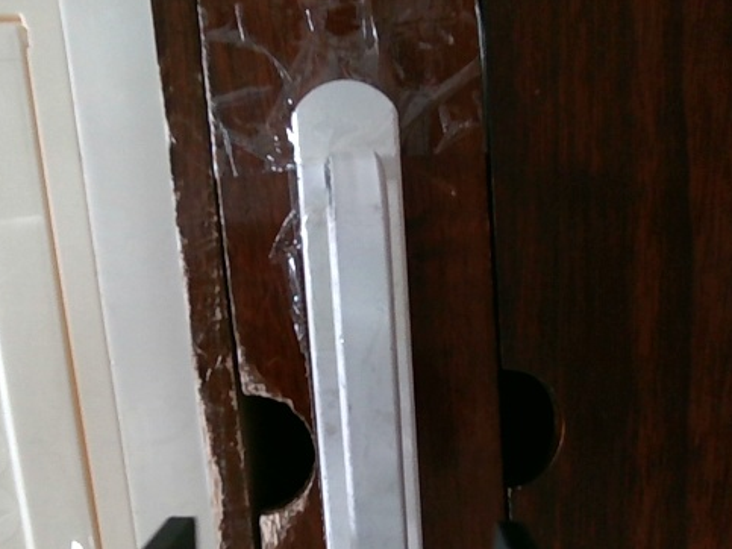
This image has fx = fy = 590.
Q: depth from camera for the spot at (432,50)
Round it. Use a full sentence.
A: The distance from the camera to the spot at (432,50) is 18 cm.
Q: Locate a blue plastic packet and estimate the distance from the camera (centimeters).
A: I can't spot any blue plastic packet.
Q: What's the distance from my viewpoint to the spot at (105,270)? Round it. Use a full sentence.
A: The spot at (105,270) has a depth from the camera of 19 cm.
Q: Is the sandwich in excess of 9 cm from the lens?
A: No sandwich in view, so I can't say.
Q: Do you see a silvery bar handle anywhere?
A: Yep.
